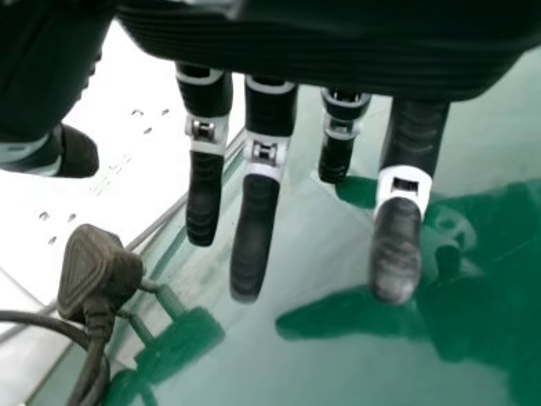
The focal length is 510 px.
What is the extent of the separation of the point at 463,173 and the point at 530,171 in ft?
0.065

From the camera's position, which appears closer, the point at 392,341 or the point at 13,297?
the point at 392,341

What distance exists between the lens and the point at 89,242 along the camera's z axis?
213mm

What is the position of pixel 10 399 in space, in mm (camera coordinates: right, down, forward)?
(-138, 102, 243)

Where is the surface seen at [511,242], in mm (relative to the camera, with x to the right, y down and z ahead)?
(41, 7, 81)

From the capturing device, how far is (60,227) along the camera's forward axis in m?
0.305

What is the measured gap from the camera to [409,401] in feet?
0.238

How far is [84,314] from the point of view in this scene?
0.198 m

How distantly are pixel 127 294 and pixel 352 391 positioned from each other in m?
0.144

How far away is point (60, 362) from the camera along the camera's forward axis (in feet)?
0.852

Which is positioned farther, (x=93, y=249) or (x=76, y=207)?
(x=76, y=207)

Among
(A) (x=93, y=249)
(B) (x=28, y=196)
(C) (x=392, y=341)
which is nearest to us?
(C) (x=392, y=341)

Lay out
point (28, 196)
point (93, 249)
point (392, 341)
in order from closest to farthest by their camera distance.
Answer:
point (392, 341) < point (93, 249) < point (28, 196)

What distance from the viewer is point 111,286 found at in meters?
0.202

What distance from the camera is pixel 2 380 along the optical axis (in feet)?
0.807

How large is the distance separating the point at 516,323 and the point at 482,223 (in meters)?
0.028

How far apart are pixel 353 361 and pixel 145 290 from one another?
0.158 meters

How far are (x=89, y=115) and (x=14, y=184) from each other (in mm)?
87

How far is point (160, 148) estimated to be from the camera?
36.7cm

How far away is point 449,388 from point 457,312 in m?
0.015

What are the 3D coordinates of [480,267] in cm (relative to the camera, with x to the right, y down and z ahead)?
(3.6, 1.1, 8.3)

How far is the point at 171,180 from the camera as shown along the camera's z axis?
0.346 m

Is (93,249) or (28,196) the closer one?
(93,249)
